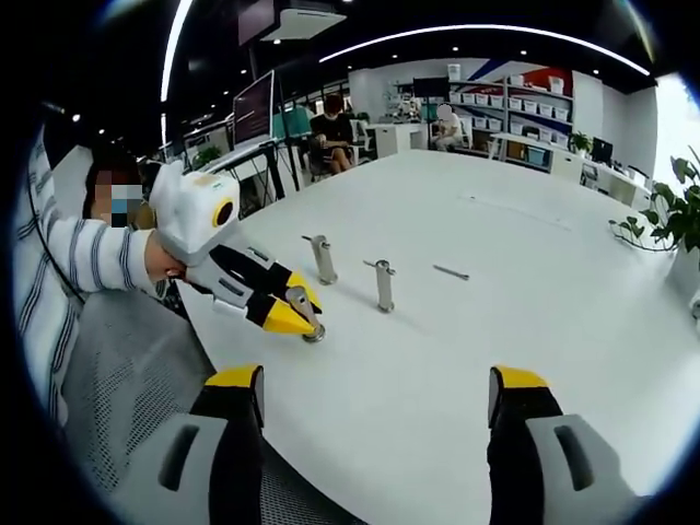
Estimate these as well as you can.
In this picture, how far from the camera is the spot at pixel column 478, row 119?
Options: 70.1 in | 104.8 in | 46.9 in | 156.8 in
156.8 in
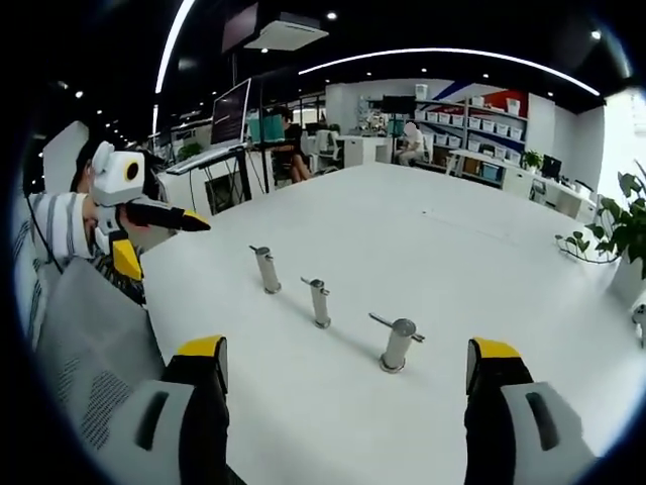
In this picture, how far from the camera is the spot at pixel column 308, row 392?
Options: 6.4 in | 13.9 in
6.4 in
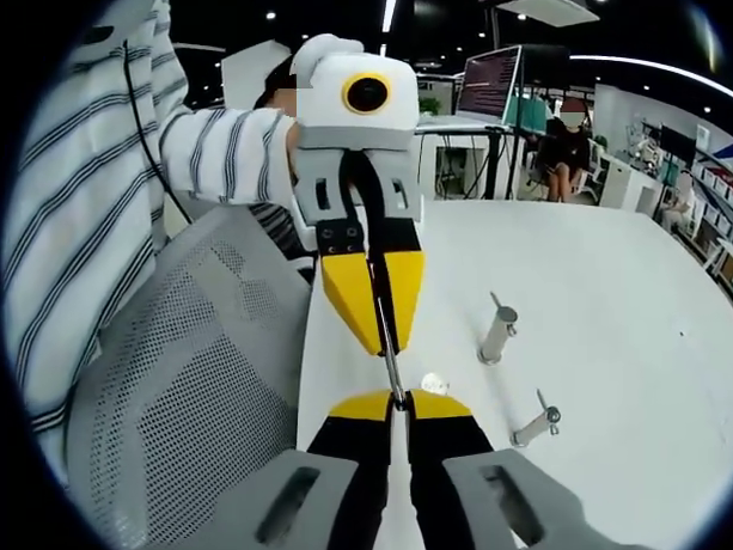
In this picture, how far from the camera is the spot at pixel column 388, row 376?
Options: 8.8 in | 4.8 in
8.8 in
